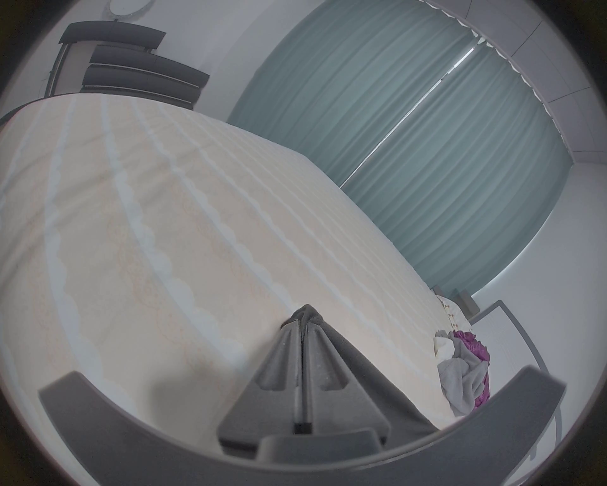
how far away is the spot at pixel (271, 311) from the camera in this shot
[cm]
14.1 cm

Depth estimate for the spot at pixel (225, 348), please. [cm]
9.5 cm

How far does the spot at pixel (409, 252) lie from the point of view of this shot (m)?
1.312 m

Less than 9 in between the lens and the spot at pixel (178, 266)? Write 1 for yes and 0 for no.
1

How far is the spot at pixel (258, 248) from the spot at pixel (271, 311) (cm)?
7.3 cm

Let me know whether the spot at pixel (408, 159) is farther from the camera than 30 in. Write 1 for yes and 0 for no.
1

